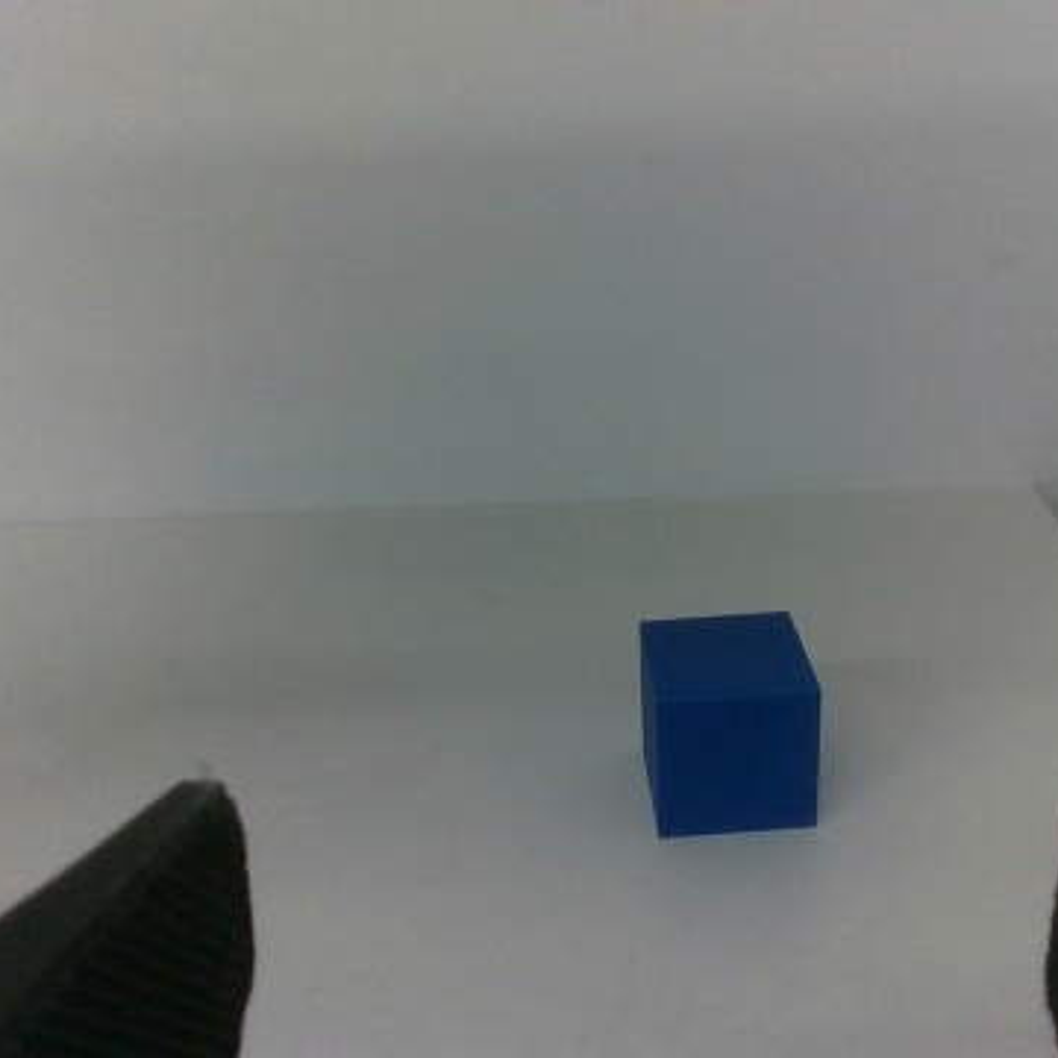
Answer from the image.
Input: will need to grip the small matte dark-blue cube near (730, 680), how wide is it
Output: about 0.052 m
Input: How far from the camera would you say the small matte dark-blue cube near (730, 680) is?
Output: about 0.397 m
